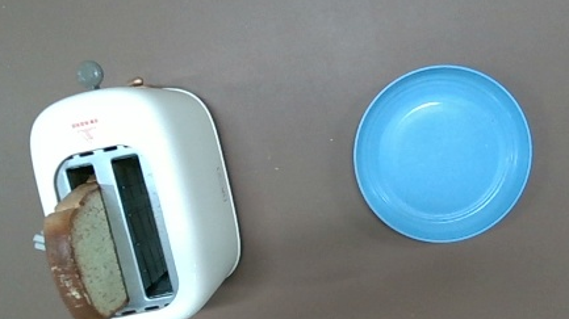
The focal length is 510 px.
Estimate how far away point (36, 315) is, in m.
0.633
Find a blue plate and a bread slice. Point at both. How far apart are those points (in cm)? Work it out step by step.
Blue plate: at (442, 148), depth ≈ 58.7 cm
Bread slice: at (83, 260), depth ≈ 39.2 cm
Difference in the image plane ≈ 33.4 cm
Depth difference = 58.7 - 39.2 = 19.5 cm
Straight-line distance = sqrt(difference in the image plane^2 + depth difference^2) = sqrt(33.4^2 + 19.5^2) = 38.7 cm
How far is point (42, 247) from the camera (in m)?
0.610
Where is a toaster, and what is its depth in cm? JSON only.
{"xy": [145, 139], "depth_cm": 43.8}
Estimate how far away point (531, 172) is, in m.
0.594
